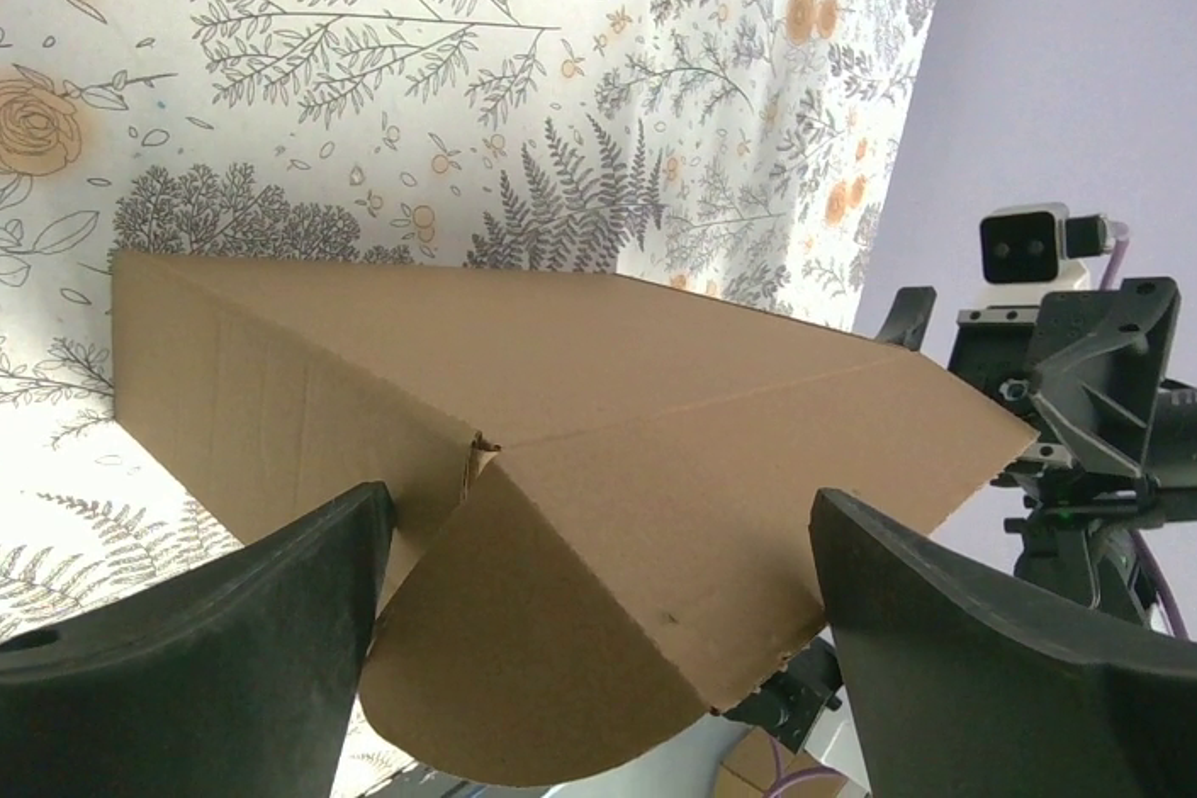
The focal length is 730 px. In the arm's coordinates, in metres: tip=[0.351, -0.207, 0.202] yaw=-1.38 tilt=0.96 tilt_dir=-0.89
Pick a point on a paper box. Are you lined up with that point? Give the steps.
Paper box: pixel (603, 423)
Where the gripper would land if it went straight down: (604, 490)
Error right in the image ≈ 0.007 m
Error up in the image ≈ 0.011 m
Image right, in the arm's axes = (cos(yaw), sin(yaw)) = (cos(-1.38), sin(-1.38)) = (0.190, -0.982)
Image up, in the arm's axes = (-sin(yaw), cos(yaw)) = (0.982, 0.190)
Move = error right × image right + error up × image up = 0.007 × (0.190, -0.982) + 0.011 × (0.982, 0.190) = (0.012, -0.005) m
New position = tip + move = (0.351, -0.207) + (0.012, -0.005) = (0.363, -0.212) m
Length of the move = √(0.012² + (-0.005)²) = 0.013 m
Lined up (within 0.02 m)? 0.013 < 0.02, so yes
